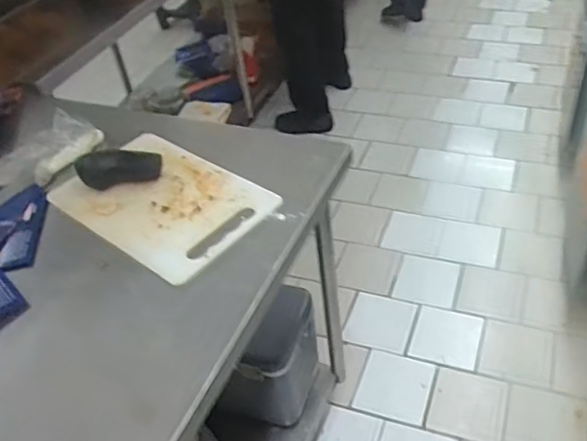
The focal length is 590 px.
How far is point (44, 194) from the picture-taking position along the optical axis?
3.465 ft

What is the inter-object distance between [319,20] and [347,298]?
120.5cm

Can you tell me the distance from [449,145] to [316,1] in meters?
0.789

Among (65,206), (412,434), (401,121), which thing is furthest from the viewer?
(401,121)

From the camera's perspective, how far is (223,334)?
0.831 metres

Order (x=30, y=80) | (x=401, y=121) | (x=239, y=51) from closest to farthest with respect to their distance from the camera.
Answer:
(x=30, y=80), (x=239, y=51), (x=401, y=121)

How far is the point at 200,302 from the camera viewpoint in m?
0.859

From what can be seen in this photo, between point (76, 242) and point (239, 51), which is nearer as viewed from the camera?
point (76, 242)

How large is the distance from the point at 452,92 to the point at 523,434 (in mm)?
1620

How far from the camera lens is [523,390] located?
1.542 m

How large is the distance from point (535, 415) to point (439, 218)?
753 millimetres

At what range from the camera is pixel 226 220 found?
0.942 m

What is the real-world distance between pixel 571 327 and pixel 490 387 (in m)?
0.307

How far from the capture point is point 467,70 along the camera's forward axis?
2.715 metres

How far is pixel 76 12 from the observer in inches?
56.94

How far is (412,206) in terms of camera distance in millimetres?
2074

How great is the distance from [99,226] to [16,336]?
19.7 centimetres

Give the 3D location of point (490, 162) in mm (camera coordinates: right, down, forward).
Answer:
(761, -223, 2227)

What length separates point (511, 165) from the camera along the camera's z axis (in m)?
2.181

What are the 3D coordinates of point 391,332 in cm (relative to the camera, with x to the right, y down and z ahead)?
(28.8, 32.8, 171.0)

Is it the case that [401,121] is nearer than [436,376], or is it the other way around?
[436,376]

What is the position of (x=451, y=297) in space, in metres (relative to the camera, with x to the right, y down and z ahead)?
(0.498, 0.241, 1.827)

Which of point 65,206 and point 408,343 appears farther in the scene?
point 408,343
